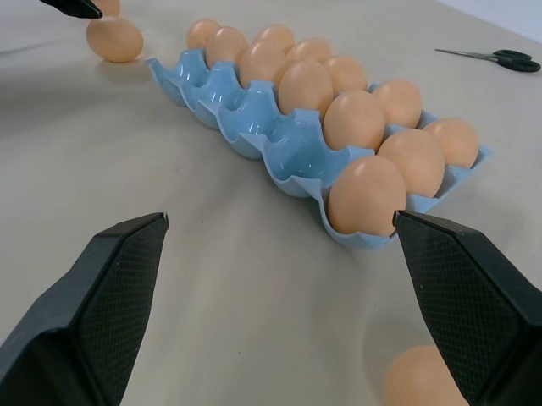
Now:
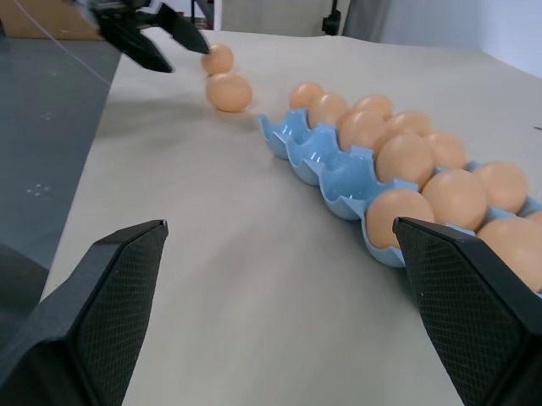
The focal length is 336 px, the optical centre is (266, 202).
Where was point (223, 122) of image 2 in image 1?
[114, 75]
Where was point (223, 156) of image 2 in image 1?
[118, 112]
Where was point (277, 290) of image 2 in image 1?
[190, 243]
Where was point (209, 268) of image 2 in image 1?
hidden
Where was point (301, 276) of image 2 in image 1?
[215, 223]
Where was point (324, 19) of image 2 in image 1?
out of view
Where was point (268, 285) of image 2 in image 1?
[179, 240]
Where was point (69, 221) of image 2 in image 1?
out of view
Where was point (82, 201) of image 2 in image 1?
out of view
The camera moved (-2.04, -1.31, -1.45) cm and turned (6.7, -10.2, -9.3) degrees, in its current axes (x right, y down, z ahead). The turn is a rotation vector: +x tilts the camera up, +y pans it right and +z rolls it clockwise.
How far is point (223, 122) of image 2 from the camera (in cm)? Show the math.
Same point in image 1: (114, 75)
Lens distortion: small
Corrected for the turn = (114, 75) rotated by (-6.7, 10.2, 9.3) degrees = (202, 108)
Shift in x = 202 - 223 = -21 px
Pixels from centre = 202 - 266 = -64 px
Depth = (focal length * move right - pixels from centre * move ahead) / shift = (336 * (-2.04) - (-64) * (-1.45)) / (-21) = (-685.44 - 92.8) / (-21) = -778.24 / (-21) = 37.1 cm
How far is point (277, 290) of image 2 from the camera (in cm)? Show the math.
Same point in image 1: (190, 243)
Lens distortion: small
Corrected for the turn = (190, 243) rotated by (-6.7, 10.2, 9.3) degrees = (241, 274)
Shift in x = 241 - 277 = -36 px
Pixels from centre = 241 - 266 = -25 px
Depth = (focal length * move right - pixels from centre * move ahead) / shift = (336 * (-2.04) - (-25) * (-1.45)) / (-36) = (-685.44 - 36.25) / (-36) = -721.69 / (-36) = 20.0 cm
